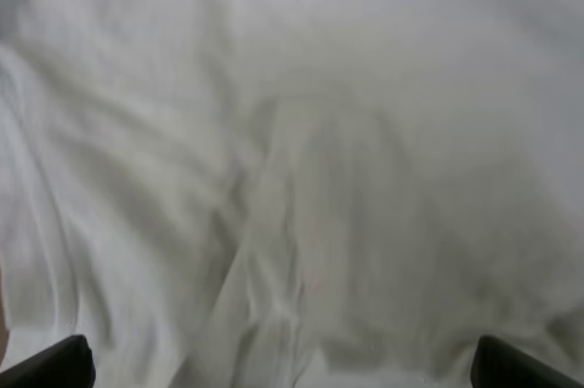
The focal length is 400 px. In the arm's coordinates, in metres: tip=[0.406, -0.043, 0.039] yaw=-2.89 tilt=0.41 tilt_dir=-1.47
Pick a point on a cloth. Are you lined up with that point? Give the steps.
Cloth: pixel (318, 184)
Going straight down, the gripper lands at: (275, 300)
Error right in the image ~ 0.015 m
Error up in the image ~ 0.043 m
Image right, in the arm's axes = (cos(yaw), sin(yaw)) = (cos(-2.89), sin(-2.89)) = (-0.969, -0.249)
Image up, in the arm's axes = (-sin(yaw), cos(yaw)) = (0.249, -0.969)
Move = error right * image right + error up * image up = 0.015 * (-0.969, -0.249) + 0.043 * (0.249, -0.969) = (-0.004, -0.045) m
Goal = tip + move = (0.406, -0.043) + (-0.004, -0.045) = (0.402, -0.088) m
Distance to move = sqrt((-0.004)**2 + (-0.045)**2) = 0.045 m
Lined up (within 0.02 m)? 0.045 >= 0.02, so no
